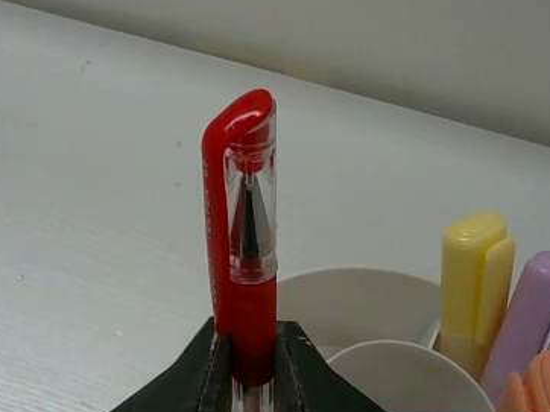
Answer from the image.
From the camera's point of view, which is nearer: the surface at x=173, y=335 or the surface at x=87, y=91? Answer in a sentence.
In the depth comparison of the surface at x=173, y=335 and the surface at x=87, y=91, the closer one is the surface at x=173, y=335.
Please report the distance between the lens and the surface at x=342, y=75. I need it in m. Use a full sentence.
The distance from the camera to the surface at x=342, y=75 comes out to 0.448 meters.
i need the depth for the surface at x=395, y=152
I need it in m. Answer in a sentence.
Relative to the camera, the surface at x=395, y=152 sits at a depth of 0.408 meters.
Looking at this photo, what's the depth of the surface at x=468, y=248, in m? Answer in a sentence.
Seen from the camera, the surface at x=468, y=248 lies at a depth of 0.191 meters.
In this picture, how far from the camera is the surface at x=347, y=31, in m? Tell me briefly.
The surface at x=347, y=31 is at a depth of 0.419 meters.
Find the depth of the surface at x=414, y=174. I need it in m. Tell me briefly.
The depth of the surface at x=414, y=174 is 0.397 meters.
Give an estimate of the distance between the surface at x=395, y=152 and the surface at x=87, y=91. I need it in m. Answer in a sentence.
From the surface at x=395, y=152 to the surface at x=87, y=91 it is 0.216 meters.
